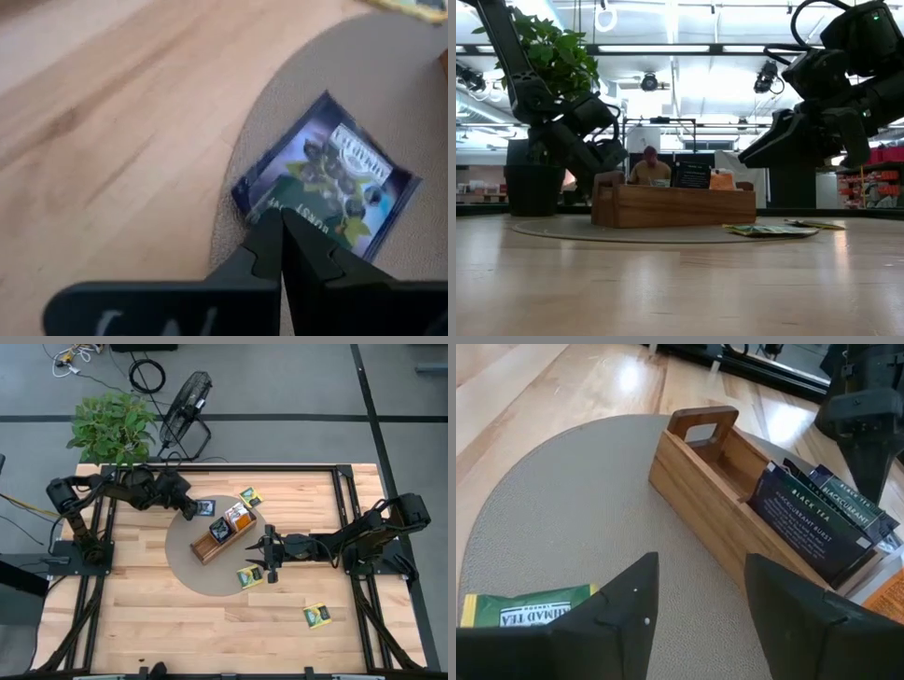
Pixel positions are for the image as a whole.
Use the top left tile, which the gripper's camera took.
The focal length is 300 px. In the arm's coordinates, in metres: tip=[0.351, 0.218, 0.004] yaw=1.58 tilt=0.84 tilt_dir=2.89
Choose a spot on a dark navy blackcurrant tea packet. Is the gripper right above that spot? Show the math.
Dark navy blackcurrant tea packet: at (331, 173)
Going straight down, the gripper lands at: (272, 230)
Gap right in the picture ≈ 0.026 m
Gap up in the picture ≈ 0.026 m
Picture right, in the arm's axes = (cos(yaw), sin(yaw)) = (cos(1.58), sin(1.58)) = (-0.009, 1.000)
Picture up, in the arm's axes = (-sin(yaw), cos(yaw)) = (-1.000, -0.009)
Move = gap right × picture right + gap up × picture up = 0.026 × (-0.009, 1.000) + 0.026 × (-1.000, -0.009) = (-0.026, 0.026) m
Goal = tip + move = (0.351, 0.218) + (-0.026, 0.026) = (0.325, 0.244) m
Length of the move = √((-0.026)² + 0.026²) = 0.037 m
Lined up (within 0.02 m)? 0.037 ≥ 0.02, so no
